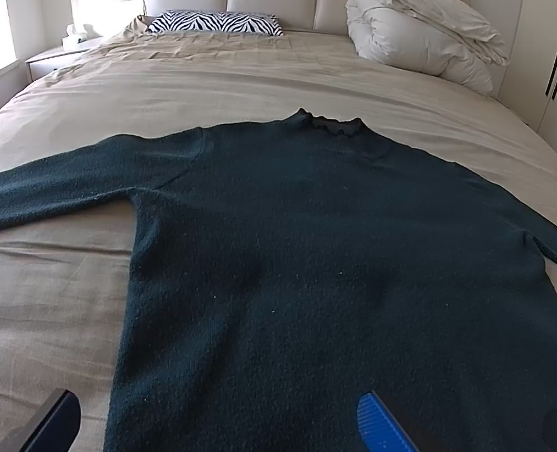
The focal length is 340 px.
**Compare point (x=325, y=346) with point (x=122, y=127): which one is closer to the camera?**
point (x=325, y=346)

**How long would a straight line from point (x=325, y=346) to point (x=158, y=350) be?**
0.102m

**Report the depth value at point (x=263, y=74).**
0.691m

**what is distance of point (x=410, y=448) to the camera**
0.067m

